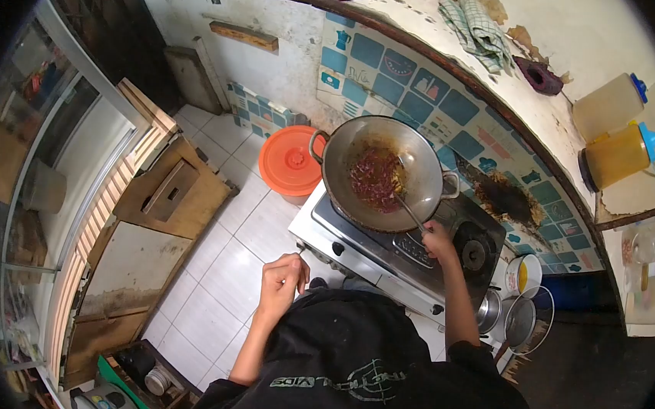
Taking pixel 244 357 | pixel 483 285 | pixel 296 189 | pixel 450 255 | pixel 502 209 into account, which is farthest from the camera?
pixel 296 189

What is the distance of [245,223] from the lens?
147.6cm

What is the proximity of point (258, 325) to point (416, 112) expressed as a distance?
29.94 inches

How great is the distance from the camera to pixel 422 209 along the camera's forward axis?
0.689m

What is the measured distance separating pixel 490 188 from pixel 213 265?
159.9cm

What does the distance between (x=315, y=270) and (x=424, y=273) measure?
0.785m

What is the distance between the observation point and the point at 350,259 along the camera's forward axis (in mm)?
854

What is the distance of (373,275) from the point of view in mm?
861

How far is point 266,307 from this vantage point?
33.8 centimetres

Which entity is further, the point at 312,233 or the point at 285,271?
the point at 312,233

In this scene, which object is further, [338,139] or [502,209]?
[502,209]

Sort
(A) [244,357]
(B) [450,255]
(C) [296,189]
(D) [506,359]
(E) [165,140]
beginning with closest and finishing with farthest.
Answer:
(A) [244,357]
(B) [450,255]
(E) [165,140]
(C) [296,189]
(D) [506,359]

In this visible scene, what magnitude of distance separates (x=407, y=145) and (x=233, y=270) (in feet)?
4.100

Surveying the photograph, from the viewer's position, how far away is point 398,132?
75.2 centimetres

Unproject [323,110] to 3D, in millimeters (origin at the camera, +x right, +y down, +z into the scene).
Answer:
(-18, -443, 1048)

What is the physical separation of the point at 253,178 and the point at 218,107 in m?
0.710

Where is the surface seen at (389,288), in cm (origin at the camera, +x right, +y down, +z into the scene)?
(24.4, 32.8, 86.3)

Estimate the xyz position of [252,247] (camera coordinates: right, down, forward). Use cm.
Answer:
(-48.4, 27.3, 144.9)

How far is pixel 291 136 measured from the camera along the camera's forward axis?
3.992 ft

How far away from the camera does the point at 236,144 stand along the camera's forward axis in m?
1.632

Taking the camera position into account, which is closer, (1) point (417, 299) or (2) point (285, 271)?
(2) point (285, 271)

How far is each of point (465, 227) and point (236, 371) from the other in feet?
2.851

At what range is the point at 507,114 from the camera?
0.748 ft
